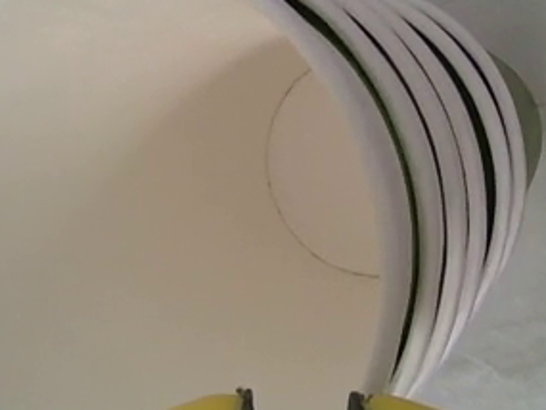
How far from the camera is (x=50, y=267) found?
154 millimetres

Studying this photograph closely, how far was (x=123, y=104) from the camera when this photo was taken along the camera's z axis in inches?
6.36

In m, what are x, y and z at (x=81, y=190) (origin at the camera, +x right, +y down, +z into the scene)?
(-0.040, -0.003, 0.160)

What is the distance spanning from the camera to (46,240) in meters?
0.154

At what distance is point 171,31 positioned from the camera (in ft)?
0.488

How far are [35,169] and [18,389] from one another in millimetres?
41

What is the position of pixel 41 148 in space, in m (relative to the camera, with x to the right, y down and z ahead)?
(-0.045, -0.011, 0.148)

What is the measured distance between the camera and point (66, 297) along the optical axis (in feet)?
0.509

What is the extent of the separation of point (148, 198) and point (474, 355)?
160 mm

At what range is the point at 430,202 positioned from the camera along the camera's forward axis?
106 mm

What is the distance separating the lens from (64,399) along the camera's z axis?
14.3 cm

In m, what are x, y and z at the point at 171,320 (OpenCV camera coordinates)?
(-0.023, 0.026, 0.172)

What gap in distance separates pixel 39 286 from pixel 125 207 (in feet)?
0.097

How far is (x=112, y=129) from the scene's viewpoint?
0.535ft

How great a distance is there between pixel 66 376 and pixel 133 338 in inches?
0.74

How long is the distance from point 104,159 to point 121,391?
49 millimetres

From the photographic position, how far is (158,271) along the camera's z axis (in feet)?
0.586
